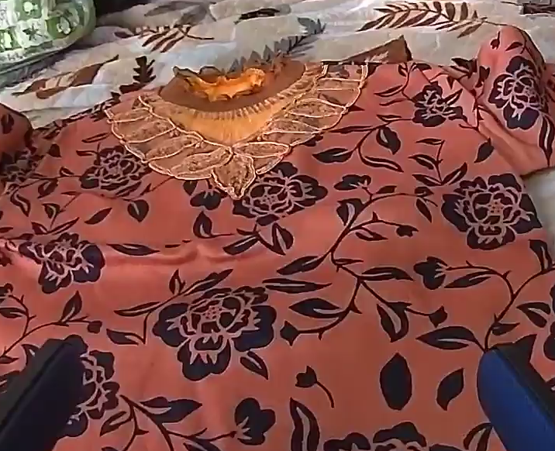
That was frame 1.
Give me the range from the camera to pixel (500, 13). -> 557 millimetres
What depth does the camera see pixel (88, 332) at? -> 289 millimetres
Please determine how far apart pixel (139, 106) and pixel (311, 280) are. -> 319 millimetres
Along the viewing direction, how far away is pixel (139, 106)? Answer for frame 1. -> 505 millimetres
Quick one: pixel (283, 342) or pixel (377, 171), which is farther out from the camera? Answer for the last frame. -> pixel (377, 171)
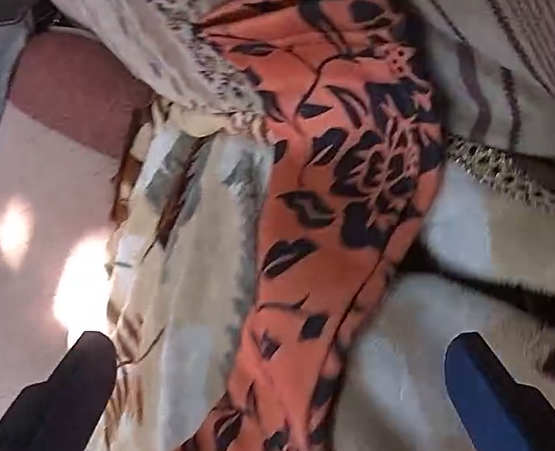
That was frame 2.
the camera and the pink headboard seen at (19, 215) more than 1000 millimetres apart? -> no
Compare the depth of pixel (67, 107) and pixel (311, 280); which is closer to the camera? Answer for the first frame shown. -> pixel (311, 280)
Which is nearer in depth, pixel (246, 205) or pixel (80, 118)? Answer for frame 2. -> pixel (246, 205)
